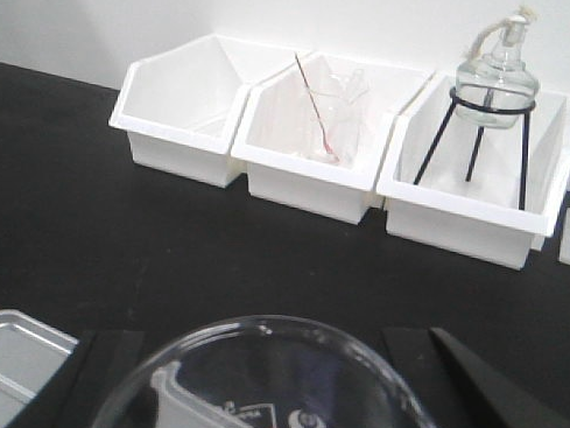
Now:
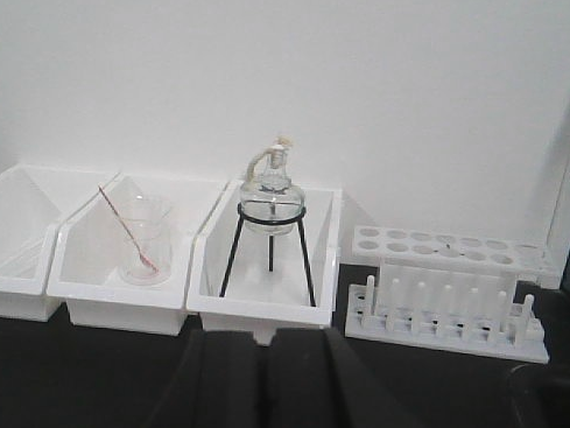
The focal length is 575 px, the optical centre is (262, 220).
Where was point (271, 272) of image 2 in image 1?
[467, 182]
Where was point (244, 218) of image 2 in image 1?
[457, 103]
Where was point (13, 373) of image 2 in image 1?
[189, 227]
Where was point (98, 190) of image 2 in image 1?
[294, 60]
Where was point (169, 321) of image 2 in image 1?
[352, 205]
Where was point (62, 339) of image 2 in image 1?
[239, 205]
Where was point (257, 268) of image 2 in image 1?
[450, 177]
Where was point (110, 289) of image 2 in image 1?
[295, 160]
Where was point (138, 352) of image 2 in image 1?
[314, 232]
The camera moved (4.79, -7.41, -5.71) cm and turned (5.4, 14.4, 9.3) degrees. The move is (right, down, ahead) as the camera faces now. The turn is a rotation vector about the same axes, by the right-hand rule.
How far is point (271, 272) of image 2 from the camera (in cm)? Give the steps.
In image 1: (467, 182)
Lens distortion: small
Without the rotation = (467, 182) rotated by (-5.4, -14.4, -9.3) degrees = (311, 217)
Disparity in y = 217 − 272 = -55 px
Pixels from centre = 217 − 220 = -3 px
Depth = (focal length × move down − pixels from centre × move ahead) ÷ disparity = (575 × (-7.41) − (-3) × (-5.71)) ÷ (-55) = (-4260.75 − 17.13) ÷ (-55) = -4277.88 ÷ (-55) = 77.8 cm
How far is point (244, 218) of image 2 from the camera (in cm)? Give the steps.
In image 1: (457, 103)
Lens distortion: small
Without the rotation = (457, 103) rotated by (-5.4, -14.4, -9.3) degrees = (289, 146)
Disparity in y = 146 − 218 = -72 px
Pixels from centre = 146 − 220 = -74 px
Depth = (focal length × move down − pixels from centre × move ahead) ÷ disparity = (575 × (-7.41) − (-74) × (-5.71)) ÷ (-72) = (-4260.75 − 422.54) ÷ (-72) = -4683.29 ÷ (-72) = 65.0 cm
